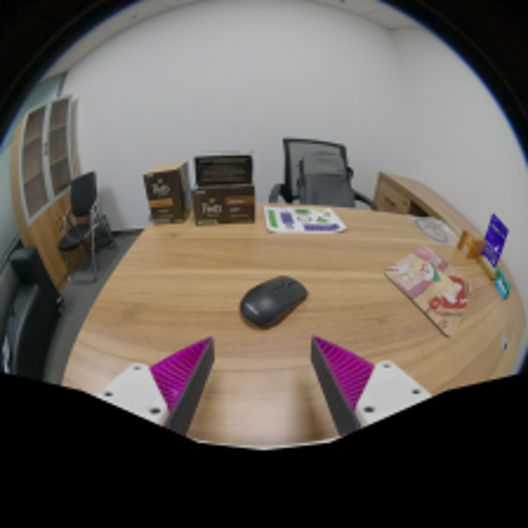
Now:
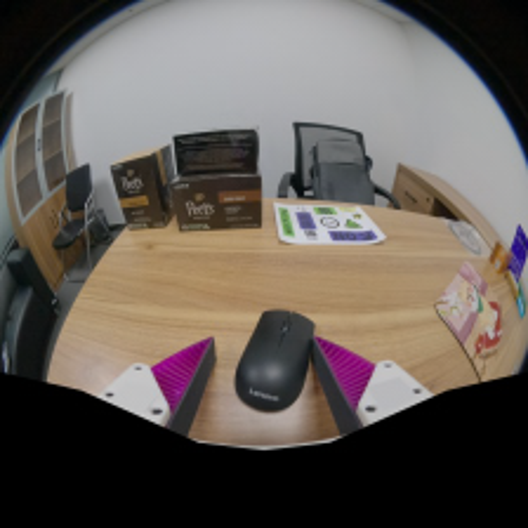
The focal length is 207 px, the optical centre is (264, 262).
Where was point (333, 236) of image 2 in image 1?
[306, 228]
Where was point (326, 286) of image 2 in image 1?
[298, 256]
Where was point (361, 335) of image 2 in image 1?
[321, 283]
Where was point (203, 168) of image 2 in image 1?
[215, 180]
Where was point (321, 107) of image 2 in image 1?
[309, 122]
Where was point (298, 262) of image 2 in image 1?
[279, 243]
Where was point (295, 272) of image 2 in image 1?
[277, 248]
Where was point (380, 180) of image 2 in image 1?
[362, 188]
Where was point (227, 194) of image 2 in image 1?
[231, 198]
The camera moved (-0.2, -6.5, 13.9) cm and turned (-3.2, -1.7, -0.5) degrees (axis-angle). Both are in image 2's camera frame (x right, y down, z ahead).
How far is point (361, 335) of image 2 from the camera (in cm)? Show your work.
Same point in image 1: (321, 283)
Lens distortion: too large to triangulate
Estimated depth ~ 20.2 cm
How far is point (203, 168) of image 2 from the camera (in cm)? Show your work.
Same point in image 1: (215, 180)
Lens distortion: too large to triangulate
Estimated depth ~ 28.8 cm
